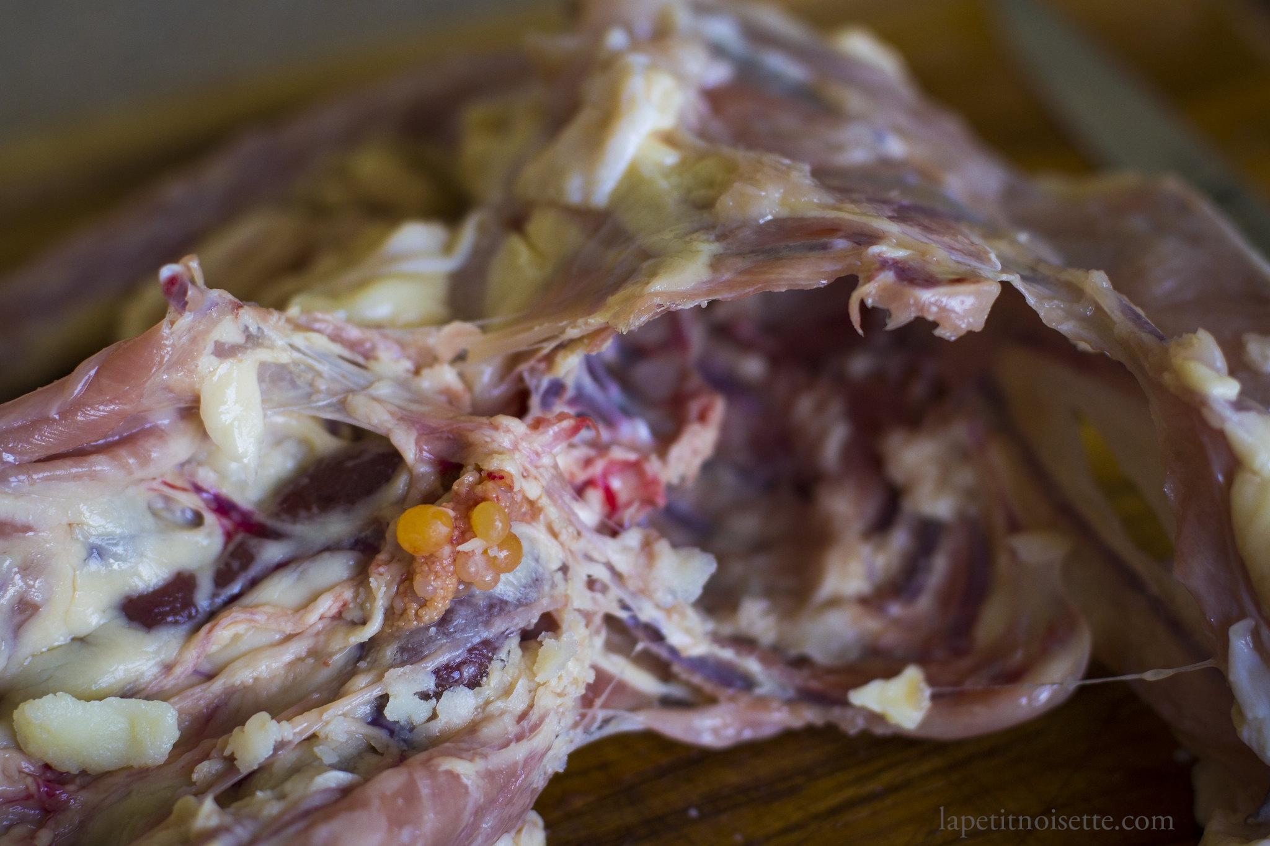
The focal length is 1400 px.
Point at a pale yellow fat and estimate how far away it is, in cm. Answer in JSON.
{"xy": [95, 732], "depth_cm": 19.3}
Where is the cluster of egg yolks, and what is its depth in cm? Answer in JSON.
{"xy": [484, 525], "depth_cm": 19.7}
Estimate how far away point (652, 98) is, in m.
0.23
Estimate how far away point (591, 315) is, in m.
0.21
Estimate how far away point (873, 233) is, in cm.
20.4
